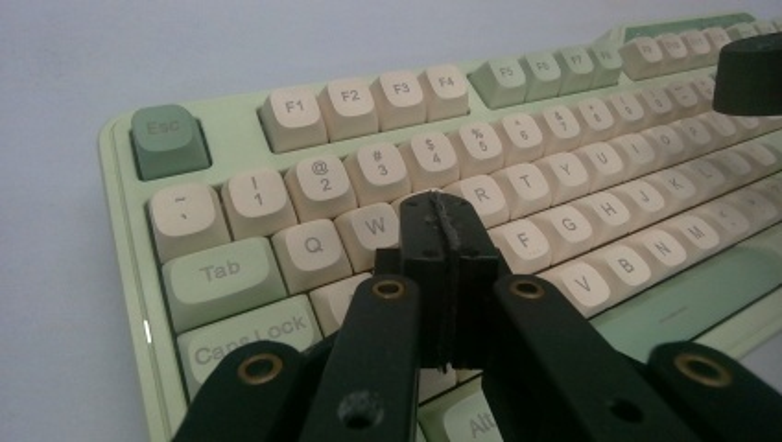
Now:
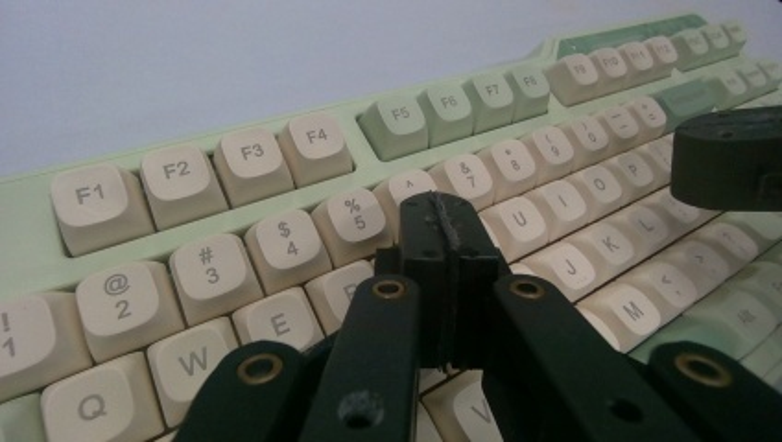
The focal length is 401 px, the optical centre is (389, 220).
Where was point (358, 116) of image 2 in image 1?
[469, 73]
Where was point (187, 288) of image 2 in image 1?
[367, 176]
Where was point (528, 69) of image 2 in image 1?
[603, 46]
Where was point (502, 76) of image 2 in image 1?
[584, 50]
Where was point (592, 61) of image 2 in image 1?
[658, 44]
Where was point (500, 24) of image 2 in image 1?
[564, 19]
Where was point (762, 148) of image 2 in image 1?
out of view
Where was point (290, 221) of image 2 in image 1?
[433, 140]
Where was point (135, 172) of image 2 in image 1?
[320, 95]
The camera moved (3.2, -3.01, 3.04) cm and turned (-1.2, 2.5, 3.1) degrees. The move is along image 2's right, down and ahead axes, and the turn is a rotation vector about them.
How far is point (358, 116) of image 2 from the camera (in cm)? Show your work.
Same point in image 1: (469, 73)
Lens distortion: small
With the camera's turn undone = (469, 73) rotated by (1.2, -2.5, -3.1) degrees = (443, 61)
Parallax in x = 443 - 358 = 85 px
Pixels from centre = 443 - 389 = 54 px
Depth = (focal length * move right - pixels from centre * move ahead) / parallax = (401 * 3.2 - 54 * 3.04) / 85 = (1283.2 - 164.16) / 85 = 1119.04 / 85 = 13.2 cm
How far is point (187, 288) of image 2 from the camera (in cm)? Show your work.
Same point in image 1: (367, 176)
Lens distortion: small
With the camera's turn undone = (367, 176) rotated by (1.2, -2.5, -3.1) degrees = (347, 169)
Parallax in x = 347 - 187 = 160 px
Pixels from centre = 347 - 389 = -42 px
Depth = (focal length * move right - pixels from centre * move ahead) / parallax = (401 * 3.2 - (-42) * 3.04) / 160 = (1283.2 - (-127.68)) / 160 = 1410.88 / 160 = 8.8 cm
